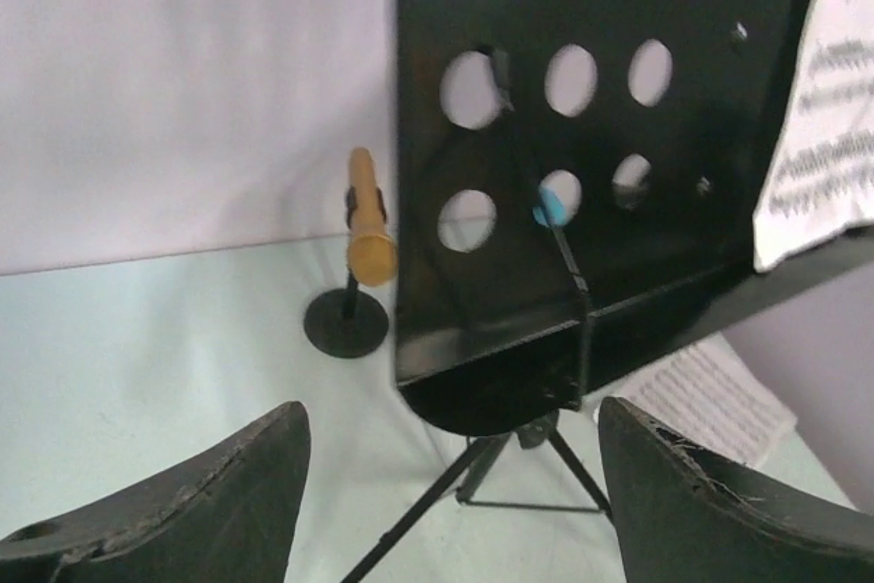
Filling the blank in 'the tan microphone seen at <369, 243> is to the ___ of the sheet-music page seen at <852, 174>', which word makes it true, right or left?
A: left
B: right
Answer:
A: left
Which image half, left or right, should the arm drop a lid in so it shares a side with the sheet-music page seen at <852, 174>?
A: right
B: left
Answer:
A: right
